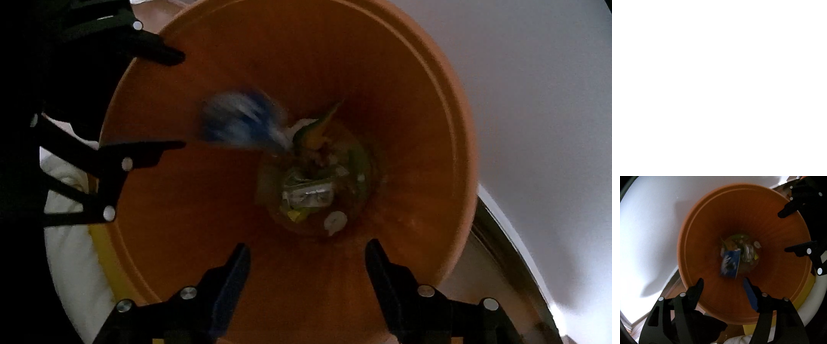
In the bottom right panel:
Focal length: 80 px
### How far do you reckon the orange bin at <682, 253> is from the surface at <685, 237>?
around 1.1 inches

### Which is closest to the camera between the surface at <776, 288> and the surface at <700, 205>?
the surface at <700, 205>

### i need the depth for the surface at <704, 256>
around 7.0 inches

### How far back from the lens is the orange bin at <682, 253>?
around 4.6 inches

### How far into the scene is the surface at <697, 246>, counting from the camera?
around 5.9 inches

